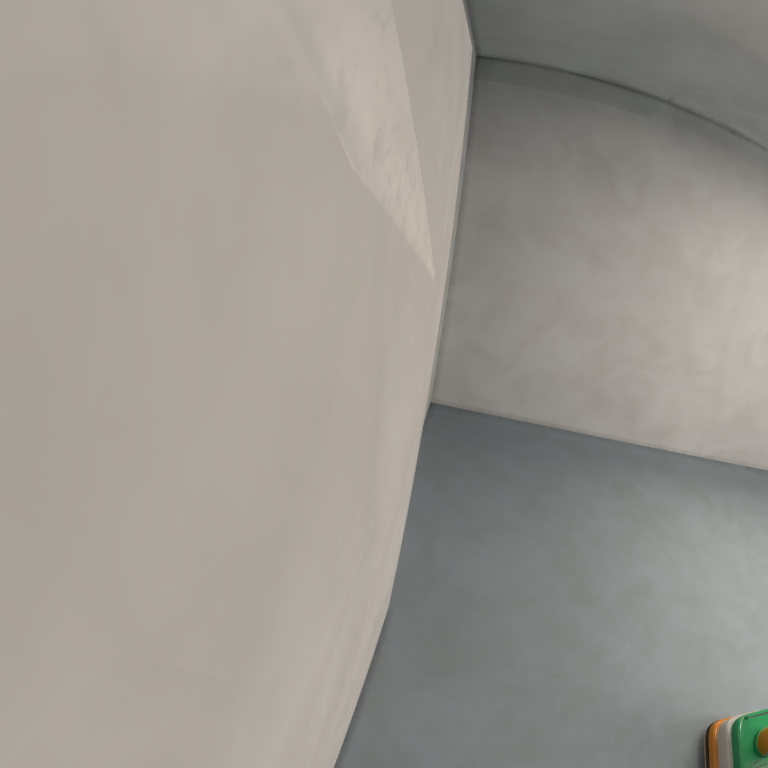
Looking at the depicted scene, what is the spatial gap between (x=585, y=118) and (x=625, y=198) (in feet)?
2.23

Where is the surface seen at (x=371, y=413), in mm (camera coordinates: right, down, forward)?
(-13, 31, 414)

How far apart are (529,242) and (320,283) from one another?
300.0 centimetres

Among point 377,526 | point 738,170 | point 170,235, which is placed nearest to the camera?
point 170,235

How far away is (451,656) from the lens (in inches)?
65.69

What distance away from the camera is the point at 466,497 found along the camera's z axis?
2.69 metres

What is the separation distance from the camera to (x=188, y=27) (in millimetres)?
66

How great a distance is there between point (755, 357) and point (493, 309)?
2.69 m

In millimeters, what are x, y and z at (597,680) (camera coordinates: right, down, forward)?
(1148, 1595, 1471)

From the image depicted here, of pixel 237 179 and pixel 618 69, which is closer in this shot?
pixel 237 179

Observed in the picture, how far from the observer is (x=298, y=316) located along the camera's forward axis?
19.0cm

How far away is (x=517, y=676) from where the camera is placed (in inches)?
61.09

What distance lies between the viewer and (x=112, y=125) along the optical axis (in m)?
0.06

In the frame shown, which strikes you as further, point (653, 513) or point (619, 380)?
point (619, 380)

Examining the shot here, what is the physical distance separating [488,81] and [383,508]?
9.830 ft

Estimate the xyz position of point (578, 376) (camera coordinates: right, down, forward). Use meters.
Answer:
(1.715, -0.066, 3.182)

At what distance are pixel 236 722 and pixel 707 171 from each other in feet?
12.19

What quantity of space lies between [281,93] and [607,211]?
3.16m

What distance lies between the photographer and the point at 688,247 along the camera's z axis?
93.04 inches

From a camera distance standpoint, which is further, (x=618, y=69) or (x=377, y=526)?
(x=618, y=69)

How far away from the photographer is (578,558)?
7.269ft

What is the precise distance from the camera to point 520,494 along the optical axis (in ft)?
8.95

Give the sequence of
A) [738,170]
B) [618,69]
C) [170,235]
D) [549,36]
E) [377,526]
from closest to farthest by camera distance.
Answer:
1. [170,235]
2. [377,526]
3. [549,36]
4. [618,69]
5. [738,170]
